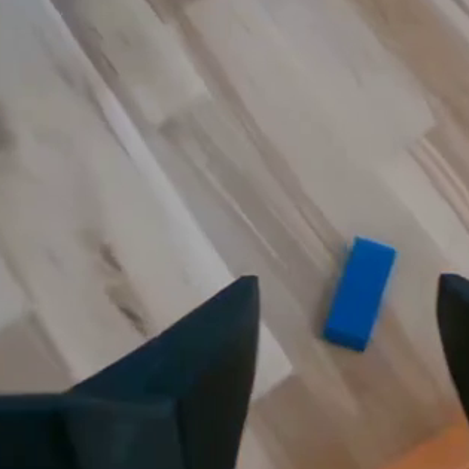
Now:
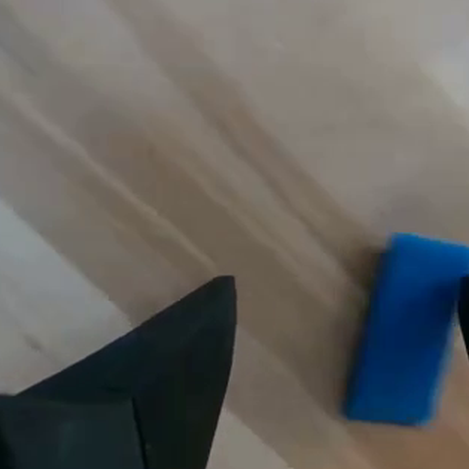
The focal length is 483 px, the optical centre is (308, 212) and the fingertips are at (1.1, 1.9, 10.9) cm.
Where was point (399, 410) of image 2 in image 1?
[353, 335]
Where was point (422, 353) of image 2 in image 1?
[368, 303]
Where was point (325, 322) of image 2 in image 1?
[318, 279]
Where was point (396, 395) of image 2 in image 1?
[352, 327]
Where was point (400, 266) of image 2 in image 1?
[357, 253]
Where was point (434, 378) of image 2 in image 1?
[373, 319]
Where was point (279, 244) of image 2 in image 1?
[301, 238]
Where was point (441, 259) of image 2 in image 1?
[378, 252]
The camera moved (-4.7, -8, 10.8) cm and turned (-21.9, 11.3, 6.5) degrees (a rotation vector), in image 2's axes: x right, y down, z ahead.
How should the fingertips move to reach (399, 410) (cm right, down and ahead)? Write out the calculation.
Match in image 1: (353, 335)
Lens distortion: small
Corrected for the turn = (353, 335) rotated by (21.9, -11.3, -6.5) degrees = (259, 147)
Parallax in y = 147 - 410 = -263 px
Pixels from centre = 147 - 212 = -65 px
Depth = (focal length × move down - pixels from centre × move ahead) / parallax = (483 × (-8) - (-65) × 10.8) / (-263) = (-3864 - (-702)) / (-263) = -3162 / (-263) = 12.0 cm
Right of the camera = (x - centre x) × depth / focal length = (399 - 308) × 12.0 / 483 = 2.3 cm
Down from the camera = (y - centre y) × depth / focal length = (410 - 212) × 12.0 / 483 = 4.9 cm
From the fingertips = (right, down, depth) - fingertips = (2.3, 4.9, 12.0) - (1.1, 1.9, 10.9) = (1.2, 3.0, 1.1) cm
Between the fingers? no
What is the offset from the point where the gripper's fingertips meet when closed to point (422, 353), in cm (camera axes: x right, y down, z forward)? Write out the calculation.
Match in image 1: (368, 303)
Lens distortion: small
Corrected for the turn = (368, 303) rotated by (21.9, -11.3, -6.5) degrees = (271, 114)
Parallax in y = 114 - 353 = -239 px
Pixels from centre = 114 - 212 = -98 px
Depth = (focal length × move down - pixels from centre × move ahead) / parallax = (483 × (-8) - (-98) × 10.8) / (-239) = (-3864 - (-1058.4)) / (-239) = -2805.6 / (-239) = 11.7 cm
Right of the camera = (x - centre x) × depth / focal length = (422 - 308) × 11.7 / 483 = 2.8 cm
Down from the camera = (y - centre y) × depth / focal length = (353 - 212) × 11.7 / 483 = 3.4 cm
From the fingertips = (right, down, depth) - fingertips = (2.8, 3.4, 11.7) - (1.1, 1.9, 10.9) = (1.7, 1.5, 0.8) cm
Between the fingers? maybe
